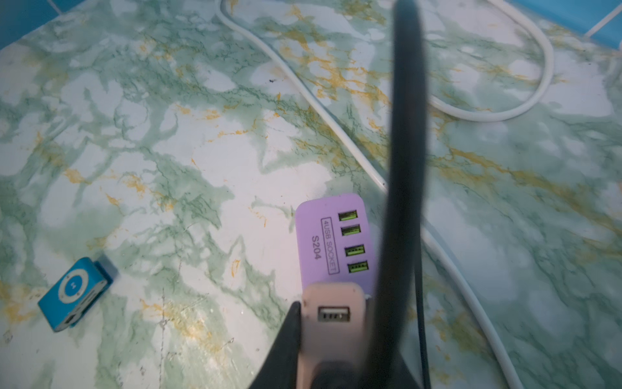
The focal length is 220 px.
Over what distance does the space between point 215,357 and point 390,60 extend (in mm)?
291

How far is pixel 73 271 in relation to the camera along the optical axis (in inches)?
6.65

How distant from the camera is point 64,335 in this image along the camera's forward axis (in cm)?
16.2

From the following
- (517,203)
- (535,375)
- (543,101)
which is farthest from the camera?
(543,101)

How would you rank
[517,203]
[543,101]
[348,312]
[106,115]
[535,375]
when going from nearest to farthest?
[348,312] → [535,375] → [517,203] → [543,101] → [106,115]

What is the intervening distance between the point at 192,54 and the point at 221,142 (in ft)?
0.422

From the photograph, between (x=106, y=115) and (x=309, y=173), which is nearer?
(x=309, y=173)

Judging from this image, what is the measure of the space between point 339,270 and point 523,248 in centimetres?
14.3

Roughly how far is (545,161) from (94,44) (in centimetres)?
50.9

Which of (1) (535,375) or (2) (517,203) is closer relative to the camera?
(1) (535,375)

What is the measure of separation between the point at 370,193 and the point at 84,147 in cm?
29.0

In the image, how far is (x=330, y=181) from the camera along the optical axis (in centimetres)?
19.1

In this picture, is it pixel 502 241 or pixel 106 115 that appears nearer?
pixel 502 241

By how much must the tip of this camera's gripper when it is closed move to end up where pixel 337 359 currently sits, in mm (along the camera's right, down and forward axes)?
(4, -3, -30)

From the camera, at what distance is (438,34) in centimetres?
24.0

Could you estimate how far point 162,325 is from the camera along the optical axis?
0.526 ft

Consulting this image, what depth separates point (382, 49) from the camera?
23.8 centimetres

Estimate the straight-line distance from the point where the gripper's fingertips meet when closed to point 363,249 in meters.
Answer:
0.050

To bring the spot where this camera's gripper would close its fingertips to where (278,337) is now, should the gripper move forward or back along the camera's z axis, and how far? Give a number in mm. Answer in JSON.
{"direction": "back", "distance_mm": 22}

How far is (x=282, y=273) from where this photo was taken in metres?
0.168

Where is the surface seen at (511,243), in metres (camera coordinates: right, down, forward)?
(0.142, 0.038, 0.164)

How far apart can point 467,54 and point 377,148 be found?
0.471 ft

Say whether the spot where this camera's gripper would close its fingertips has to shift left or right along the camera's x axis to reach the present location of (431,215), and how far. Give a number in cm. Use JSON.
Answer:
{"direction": "right", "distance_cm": 8.6}

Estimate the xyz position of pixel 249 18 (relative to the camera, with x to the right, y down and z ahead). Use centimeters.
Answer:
(-9.2, -19.9, 27.1)

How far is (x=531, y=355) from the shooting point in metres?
0.141

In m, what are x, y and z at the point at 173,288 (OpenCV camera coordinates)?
(-0.117, 0.071, 0.169)

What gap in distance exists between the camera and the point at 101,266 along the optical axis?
0.178 m
